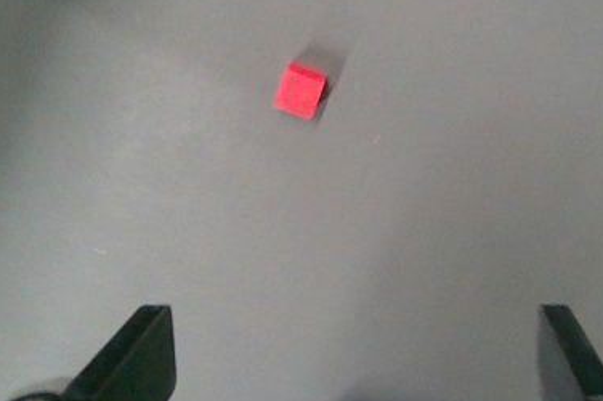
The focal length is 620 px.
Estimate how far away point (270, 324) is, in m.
0.64
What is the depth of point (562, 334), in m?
0.13
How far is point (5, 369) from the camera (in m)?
0.64
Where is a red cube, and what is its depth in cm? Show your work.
Position in the image: (300, 92)
Endpoints: (292, 112), (309, 69)
Size in the image = √((309 - 292)² + (112 - 69)²) = 46 px
Physical size ≈ 4.2 cm
Distance = focal length × physical size / size in the image = 620 × 4.2 / 46 = 56.6 cm
